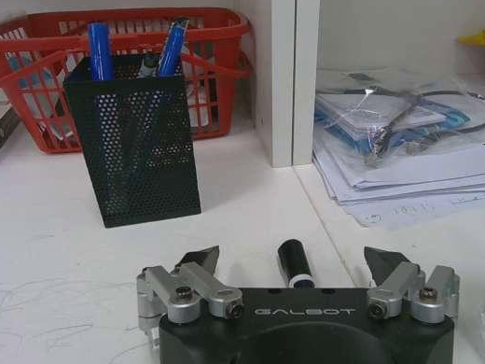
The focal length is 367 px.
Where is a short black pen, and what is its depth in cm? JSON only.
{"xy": [294, 268], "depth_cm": 21.3}
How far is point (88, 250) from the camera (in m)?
0.250
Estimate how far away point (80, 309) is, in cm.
20.8
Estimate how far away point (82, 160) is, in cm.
36.1
